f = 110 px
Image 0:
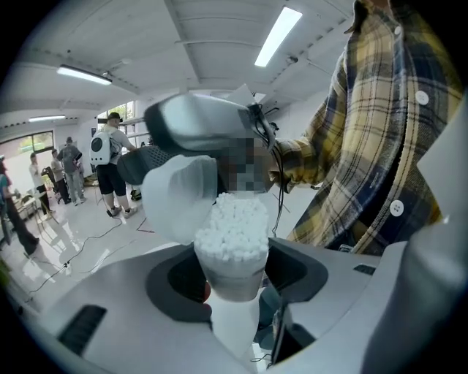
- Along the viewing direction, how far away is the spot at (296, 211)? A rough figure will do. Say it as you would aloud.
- one hundred seventy-nine centimetres
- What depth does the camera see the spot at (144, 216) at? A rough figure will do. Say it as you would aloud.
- one hundred forty-three centimetres
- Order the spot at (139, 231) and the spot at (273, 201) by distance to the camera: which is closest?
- the spot at (139, 231)
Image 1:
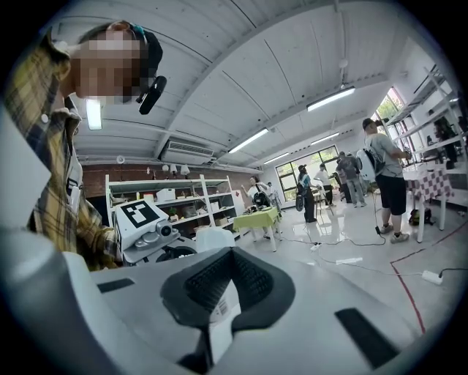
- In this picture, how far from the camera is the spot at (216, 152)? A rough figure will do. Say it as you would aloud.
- three hundred forty-seven centimetres
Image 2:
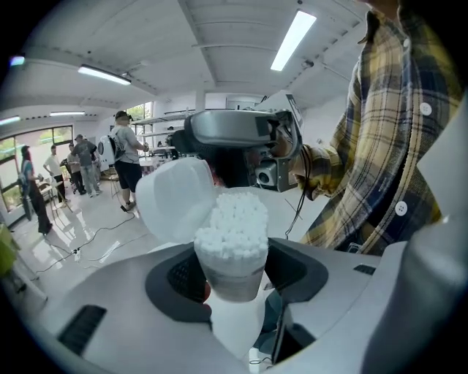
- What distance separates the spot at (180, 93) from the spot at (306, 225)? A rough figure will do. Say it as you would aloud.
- four hundred thirty-two centimetres
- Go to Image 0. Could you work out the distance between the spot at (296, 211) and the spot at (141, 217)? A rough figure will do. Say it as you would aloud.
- two hundred fifty-nine centimetres
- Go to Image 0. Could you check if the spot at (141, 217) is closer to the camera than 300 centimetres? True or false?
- true
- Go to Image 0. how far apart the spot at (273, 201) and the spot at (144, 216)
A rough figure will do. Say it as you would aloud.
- two hundred twenty-seven centimetres
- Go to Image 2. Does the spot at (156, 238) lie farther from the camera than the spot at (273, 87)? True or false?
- false
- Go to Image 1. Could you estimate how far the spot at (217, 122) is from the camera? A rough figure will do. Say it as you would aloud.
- two hundred fifteen centimetres
